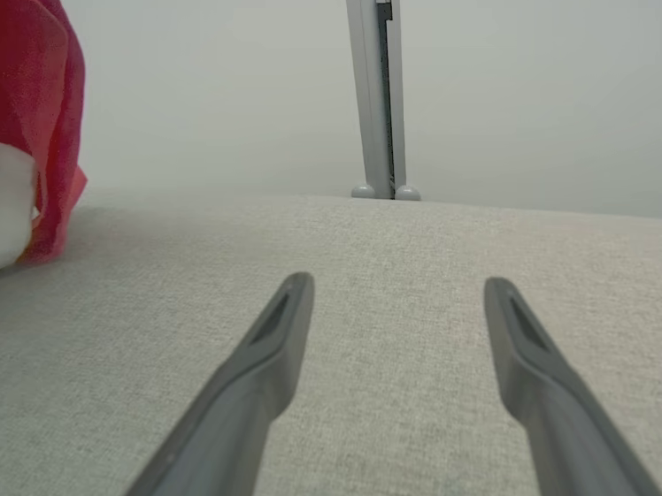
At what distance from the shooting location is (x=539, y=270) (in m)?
0.249

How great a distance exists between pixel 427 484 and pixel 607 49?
528 millimetres

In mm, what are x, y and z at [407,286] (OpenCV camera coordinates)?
(45, 23, 251)

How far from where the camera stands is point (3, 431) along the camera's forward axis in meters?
0.207

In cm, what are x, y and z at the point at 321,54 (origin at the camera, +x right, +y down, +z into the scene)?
(-1.1, -26.0, 59.7)

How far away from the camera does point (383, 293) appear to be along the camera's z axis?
0.814 feet

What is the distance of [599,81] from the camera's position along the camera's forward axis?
1.579 feet

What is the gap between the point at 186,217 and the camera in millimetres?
383

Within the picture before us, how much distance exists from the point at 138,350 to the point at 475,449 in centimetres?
17.6

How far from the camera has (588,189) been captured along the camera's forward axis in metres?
0.551

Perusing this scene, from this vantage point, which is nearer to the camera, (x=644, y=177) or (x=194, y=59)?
(x=644, y=177)

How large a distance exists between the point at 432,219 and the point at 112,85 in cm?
63.2

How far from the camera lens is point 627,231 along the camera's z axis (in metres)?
0.283

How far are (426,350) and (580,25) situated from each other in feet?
1.526

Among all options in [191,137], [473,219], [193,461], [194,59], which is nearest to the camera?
[193,461]

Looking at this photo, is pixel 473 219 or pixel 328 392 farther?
pixel 473 219

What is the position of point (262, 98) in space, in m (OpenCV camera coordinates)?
(-0.097, -0.218, 0.660)

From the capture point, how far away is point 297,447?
0.173 meters

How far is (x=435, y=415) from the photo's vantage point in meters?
0.174

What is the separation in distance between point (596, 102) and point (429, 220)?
34.0cm

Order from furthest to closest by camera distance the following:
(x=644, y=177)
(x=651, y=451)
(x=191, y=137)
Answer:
(x=191, y=137) > (x=644, y=177) > (x=651, y=451)

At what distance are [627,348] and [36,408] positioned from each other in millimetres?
278

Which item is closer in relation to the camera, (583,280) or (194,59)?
(583,280)
